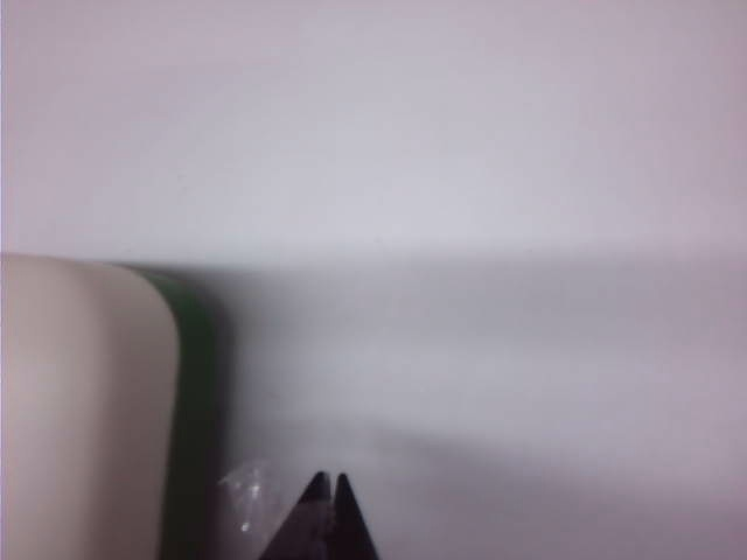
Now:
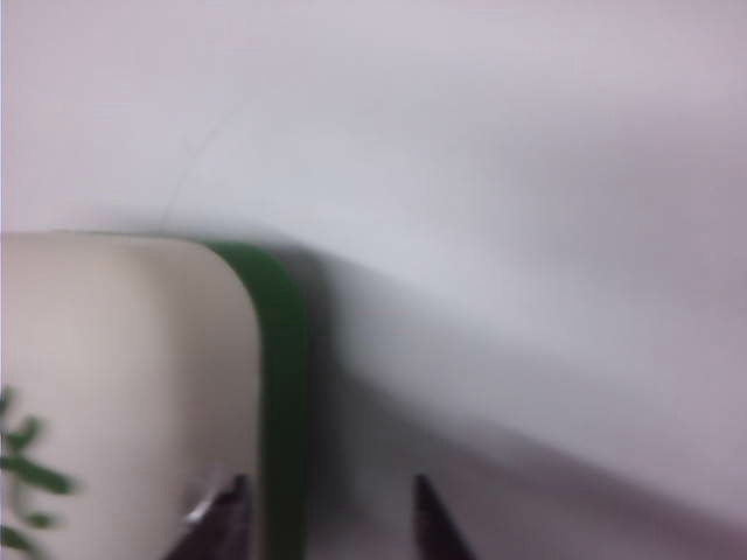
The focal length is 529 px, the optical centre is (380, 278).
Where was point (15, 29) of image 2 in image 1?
out of view
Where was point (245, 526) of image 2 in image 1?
on the gripper
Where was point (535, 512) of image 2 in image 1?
out of view
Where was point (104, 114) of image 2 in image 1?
out of view
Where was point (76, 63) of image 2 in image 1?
out of view
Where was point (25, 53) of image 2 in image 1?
out of view
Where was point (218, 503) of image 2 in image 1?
on the gripper
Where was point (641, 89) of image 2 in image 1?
out of view
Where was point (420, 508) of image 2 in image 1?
on the gripper
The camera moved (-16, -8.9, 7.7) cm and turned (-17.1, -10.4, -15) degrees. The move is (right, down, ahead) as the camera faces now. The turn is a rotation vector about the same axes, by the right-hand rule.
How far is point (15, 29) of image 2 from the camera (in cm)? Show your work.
In image 1: out of view, so can't triangulate
Estimated depth: about 19.2 cm
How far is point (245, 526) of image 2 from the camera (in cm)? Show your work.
In image 1: it moves with the camera, so can't triangulate
Estimated depth: about 9.3 cm
